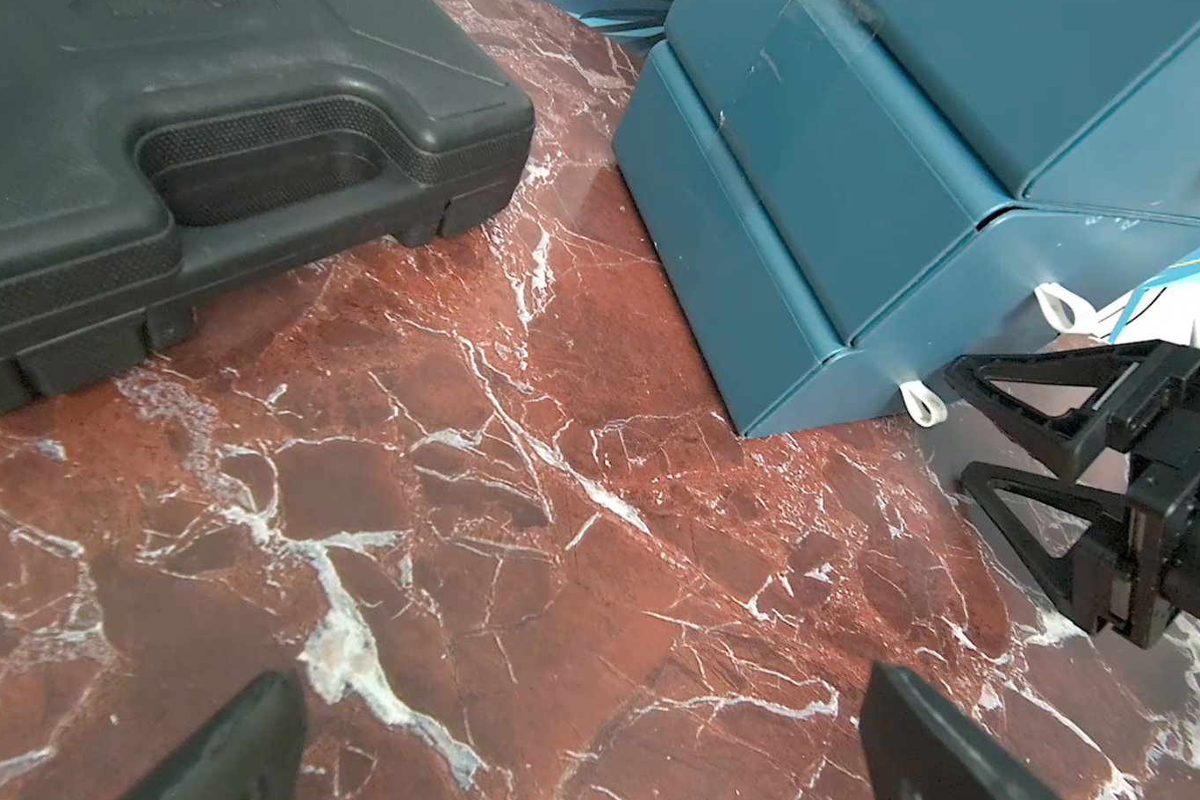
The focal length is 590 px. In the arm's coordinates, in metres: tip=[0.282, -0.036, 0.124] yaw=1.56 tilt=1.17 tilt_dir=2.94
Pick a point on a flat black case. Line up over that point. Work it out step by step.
Flat black case: at (61, 107)
Going straight down, the gripper lands at: (426, 767)
Error right in the image ≈ -0.148 m
Error up in the image ≈ 0.146 m
Image right, in the arm's axes = (cos(yaw), sin(yaw)) = (cos(1.56), sin(1.56)) = (0.011, 1.000)
Image up, in the arm's axes = (-sin(yaw), cos(yaw)) = (-1.000, 0.011)
Move = error right × image right + error up × image up = -0.148 × (0.011, 1.000) + 0.146 × (-1.000, 0.011) = (-0.148, -0.146) m
Target = tip + move = (0.282, -0.036) + (-0.148, -0.146) = (0.134, -0.182) m
Length of the move = √((-0.148)² + (-0.146)²) = 0.208 m
Lined up to begin with (within 0.02 m)? 0.208 ≥ 0.02, so no
